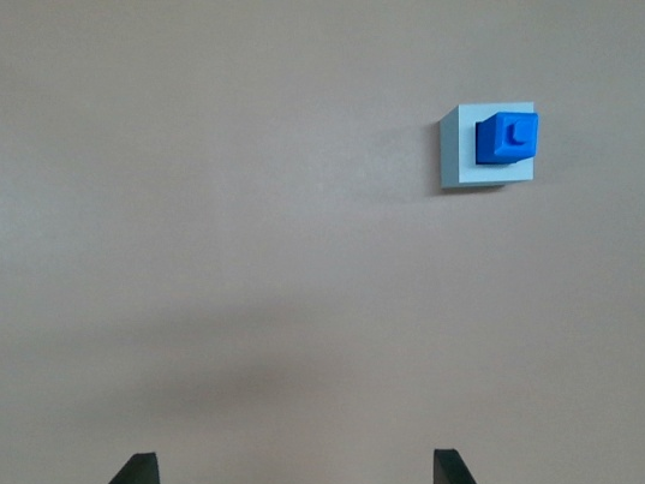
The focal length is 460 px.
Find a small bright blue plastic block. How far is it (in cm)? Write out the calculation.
Pixel: (507, 137)
Edges: (476, 138), (536, 138)
Span in the image = 536 - 476 = 60 px
Real span ≈ 6.6 cm
Depth = focal length * real span / span in the image = 460 * 6.6 / 60 = 50.6 cm
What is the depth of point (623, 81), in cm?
62.2
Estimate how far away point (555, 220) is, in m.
0.639
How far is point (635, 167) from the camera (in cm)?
63.6
